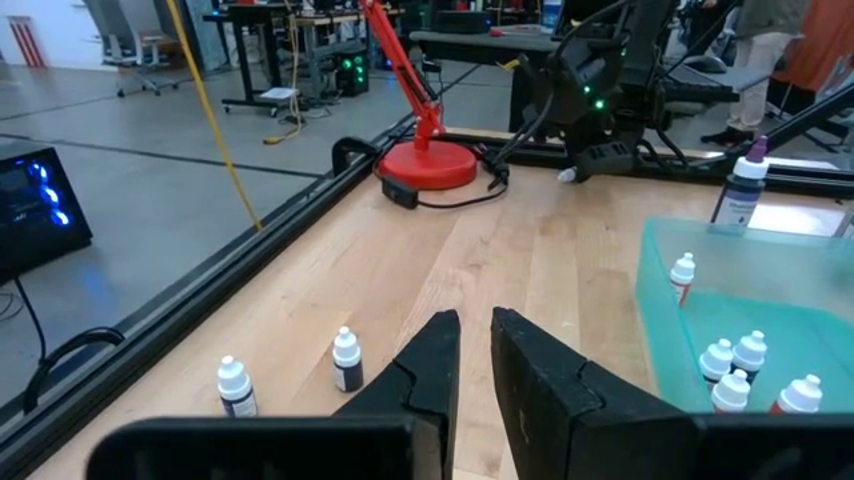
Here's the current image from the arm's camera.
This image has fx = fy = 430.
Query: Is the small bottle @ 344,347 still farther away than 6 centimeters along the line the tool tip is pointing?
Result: Yes
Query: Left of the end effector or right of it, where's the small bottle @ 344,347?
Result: left
